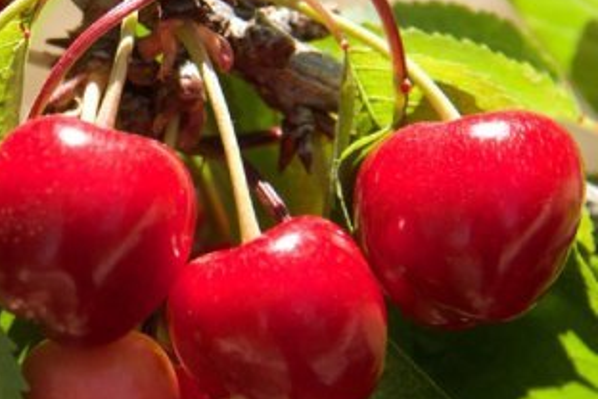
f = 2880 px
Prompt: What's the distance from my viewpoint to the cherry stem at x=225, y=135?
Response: Looks like 0.289 meters.

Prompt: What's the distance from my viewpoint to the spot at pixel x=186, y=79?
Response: Looks like 0.301 meters.

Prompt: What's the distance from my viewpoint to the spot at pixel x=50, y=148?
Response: Looks like 0.269 meters.

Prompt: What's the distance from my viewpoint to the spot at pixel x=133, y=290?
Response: Looks like 0.272 meters.

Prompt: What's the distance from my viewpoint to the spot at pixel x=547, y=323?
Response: Looks like 0.319 meters.

